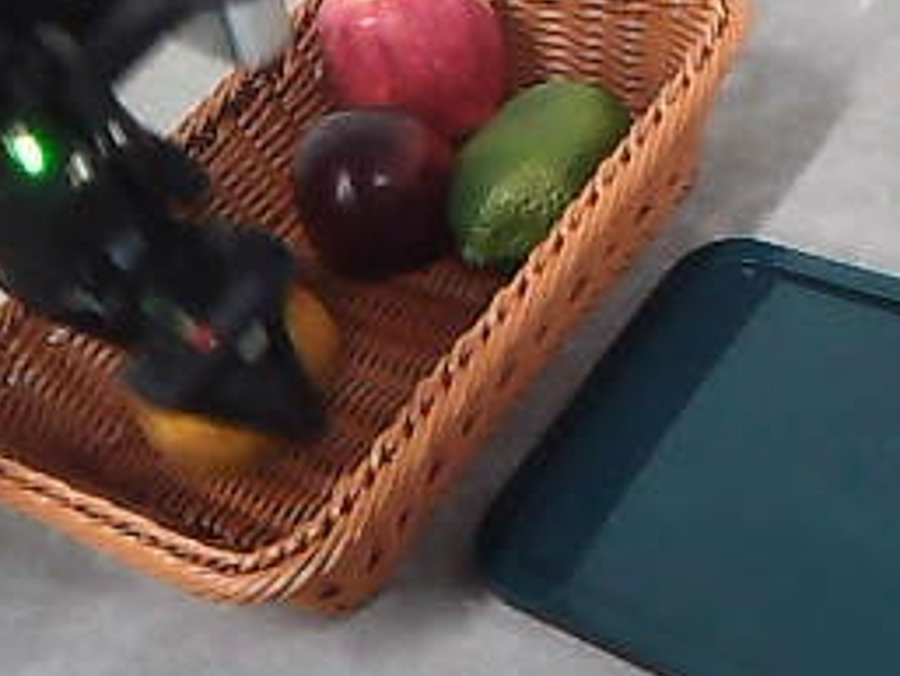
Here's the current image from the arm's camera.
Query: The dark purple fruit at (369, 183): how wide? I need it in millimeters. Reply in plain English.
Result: The breadth of the dark purple fruit at (369, 183) is about 52 mm.
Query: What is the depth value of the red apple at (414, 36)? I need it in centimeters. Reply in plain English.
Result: The range from the camera to the red apple at (414, 36) is 58.1 cm.
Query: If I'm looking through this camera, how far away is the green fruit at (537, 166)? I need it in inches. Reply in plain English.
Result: The distance from the camera to the green fruit at (537, 166) is 21.0 in.
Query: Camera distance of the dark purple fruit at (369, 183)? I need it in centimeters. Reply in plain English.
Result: Along the camera's viewing axis, the dark purple fruit at (369, 183) is 54.6 cm out.
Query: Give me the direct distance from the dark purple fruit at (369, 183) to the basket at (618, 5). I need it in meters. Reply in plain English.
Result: The basket at (618, 5) lies at a distance from the dark purple fruit at (369, 183) of about 0.121 m.
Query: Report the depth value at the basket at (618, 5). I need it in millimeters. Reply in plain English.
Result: The z-distance from the camera to the basket at (618, 5) is 589 mm.
